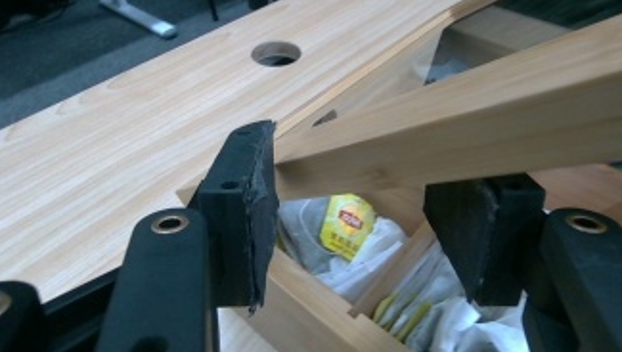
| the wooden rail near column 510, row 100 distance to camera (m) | 0.06 |
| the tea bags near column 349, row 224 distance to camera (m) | 0.20 |
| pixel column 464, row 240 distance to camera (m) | 0.09 |
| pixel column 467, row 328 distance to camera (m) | 0.15 |
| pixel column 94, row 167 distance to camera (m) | 0.30 |
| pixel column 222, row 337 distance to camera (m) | 0.22 |
